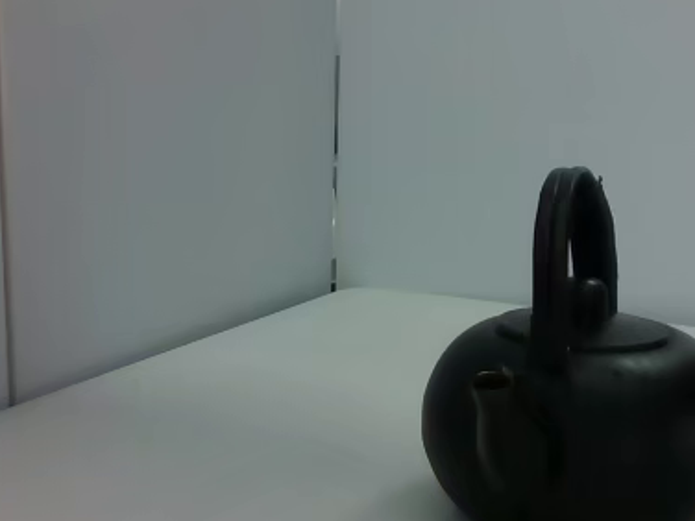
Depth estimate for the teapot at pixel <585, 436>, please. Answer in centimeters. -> ~43.1 cm
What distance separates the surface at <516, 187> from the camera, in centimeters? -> ~94.3 cm
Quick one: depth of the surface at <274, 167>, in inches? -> ~35.6 in
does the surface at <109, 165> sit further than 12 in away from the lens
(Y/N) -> Y
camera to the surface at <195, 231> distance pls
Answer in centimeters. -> ~81.1 cm
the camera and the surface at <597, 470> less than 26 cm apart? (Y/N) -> N
